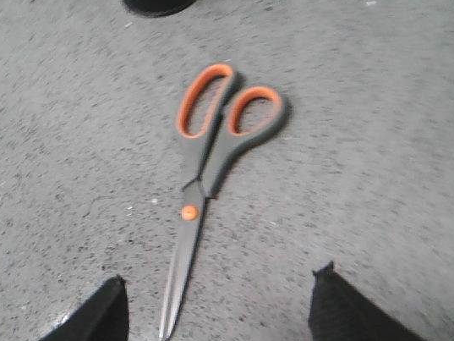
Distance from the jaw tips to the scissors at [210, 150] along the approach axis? Approximately 18.1 centimetres.
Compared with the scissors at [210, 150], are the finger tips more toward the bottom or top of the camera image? Bottom.
